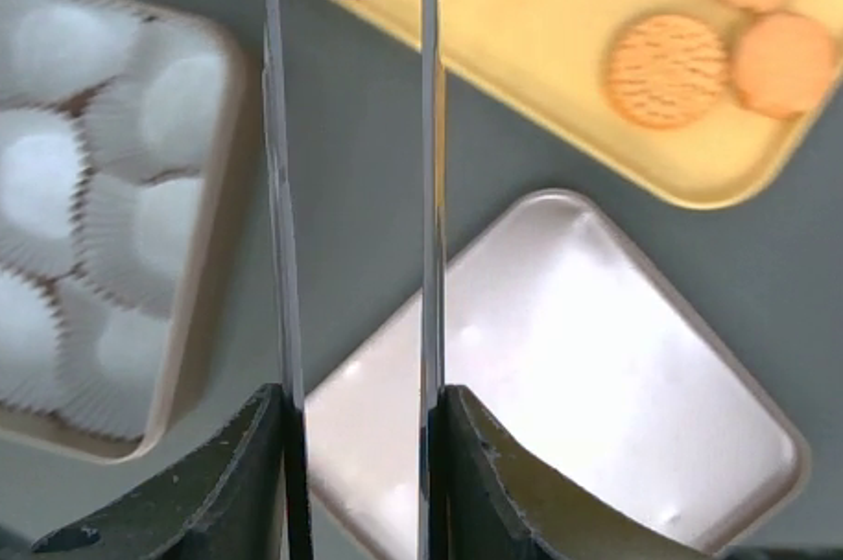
[request] What's the distance from my viewpoint to the yellow tray in inches? Roughly is fine. Don't use digits.
[reply] Twelve inches
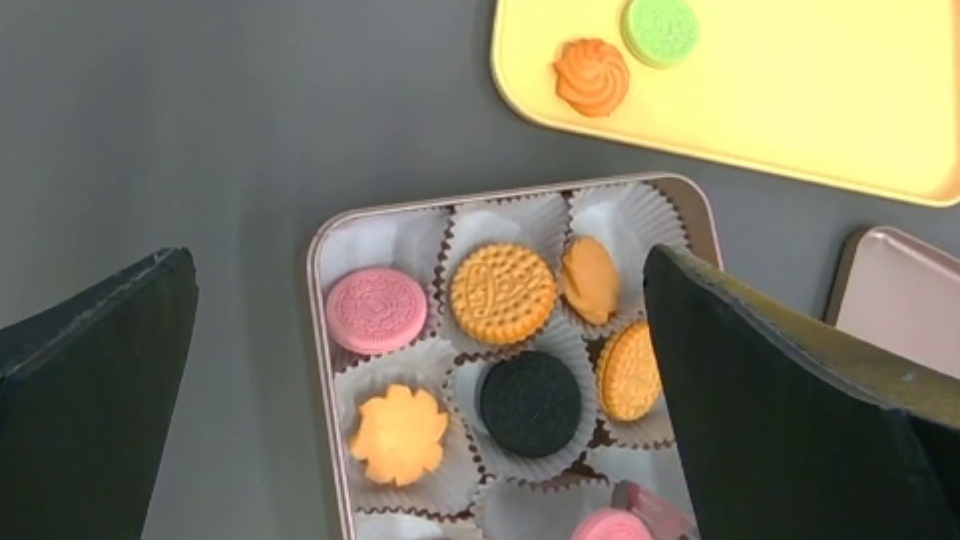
[request] What's the distance from my viewpoint to the pink cookie at 377,305 in inches? Roughly is fine. Don't use digits.
[reply] Thirteen inches
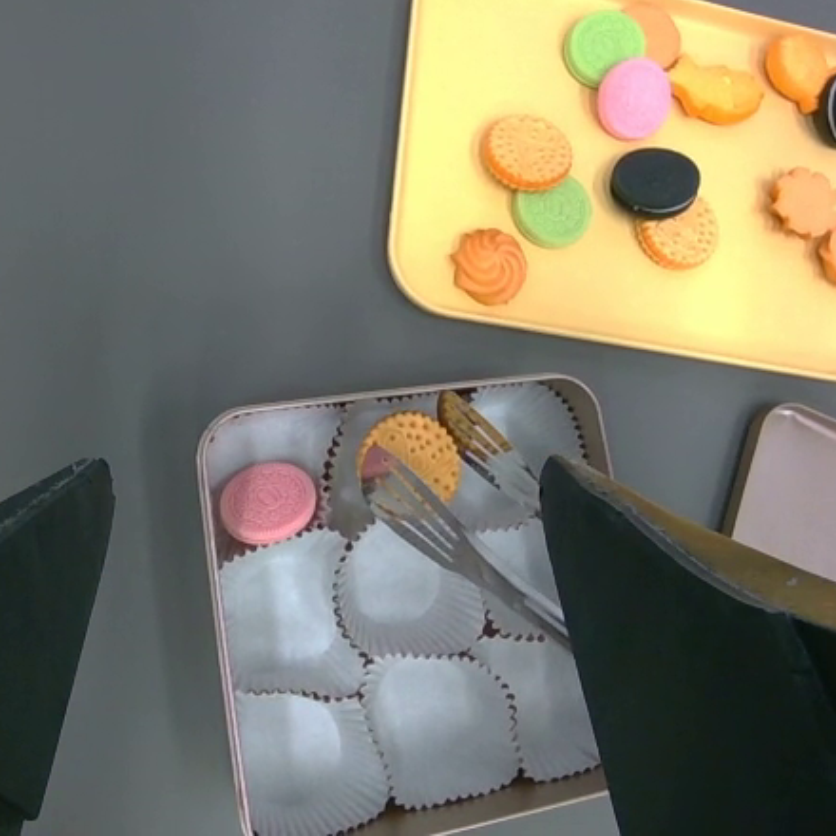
[request] What's the distance from my viewpoint to the green cookie at 551,217 in inches? Roughly is fine. Don't use digits.
[reply] Sixteen inches
